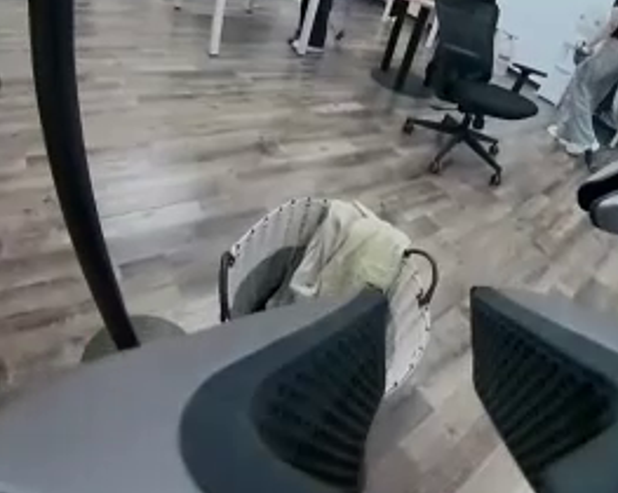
The point at [332, 59] is how far from the camera?
[1] 2.55 meters
[2] 3.94 meters
[1] 2.55 meters
The point at [292, 19] is how far from the camera?
[1] 1.60 meters
[2] 3.07 meters
[2] 3.07 meters
The point at [222, 151] is how far from the camera?
[1] 1.53 meters
[2] 2.51 meters
[1] 1.53 meters
The point at [581, 271] is how far from the camera?
[1] 7.28 meters
[2] 1.35 meters
[3] 4.15 meters
[4] 2.37 meters
[2] 1.35 meters
The point at [297, 71] is how far from the camera?
[1] 3.79 meters
[2] 2.25 meters
[2] 2.25 meters
The point at [139, 231] is how far from the camera?
[1] 2.53 meters
[2] 1.19 meters
[2] 1.19 meters
Please give distance of the point at [297, 71] from the point at [332, 59].
[1] 1.73 meters
[2] 3.25 meters
[3] 0.92 meters
[4] 0.49 meters
[4] 0.49 meters
How far does the camera sit from the point at [489, 238]?
[1] 2.10 meters
[2] 1.44 meters
[2] 1.44 meters
